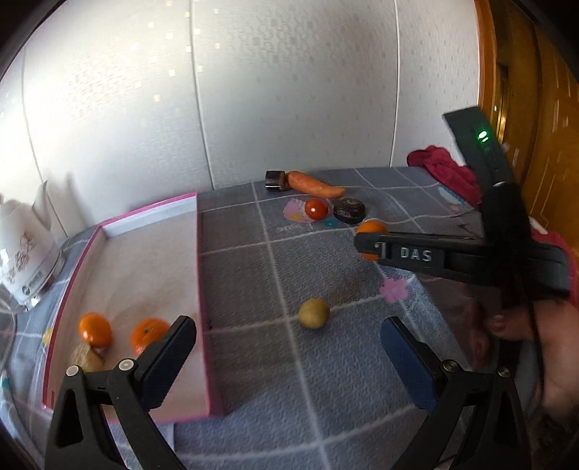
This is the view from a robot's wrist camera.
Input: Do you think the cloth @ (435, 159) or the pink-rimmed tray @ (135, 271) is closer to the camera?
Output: the pink-rimmed tray
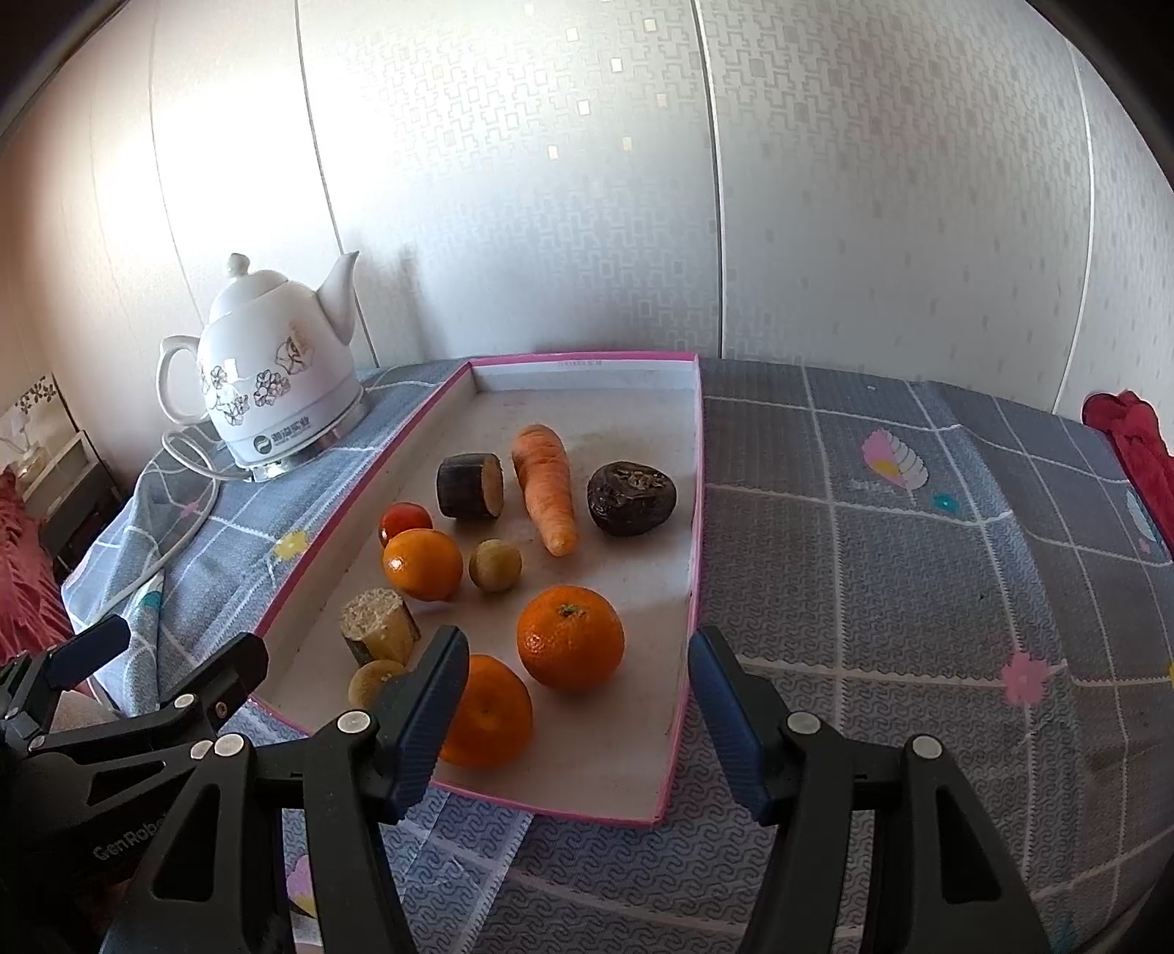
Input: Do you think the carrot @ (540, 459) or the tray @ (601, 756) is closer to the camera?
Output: the tray
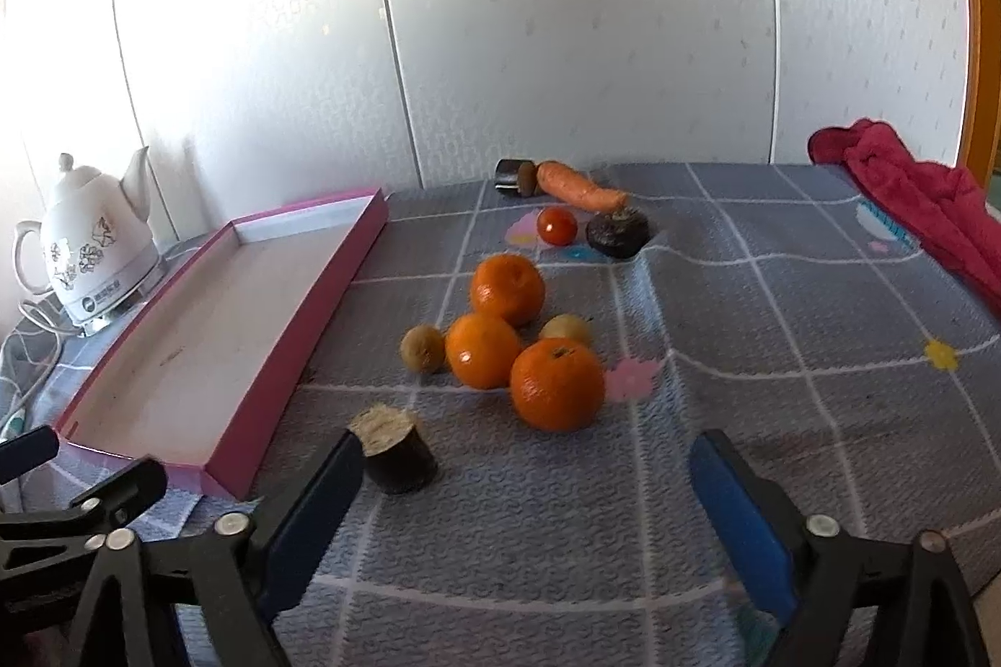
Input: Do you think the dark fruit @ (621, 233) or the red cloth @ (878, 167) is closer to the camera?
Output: the dark fruit
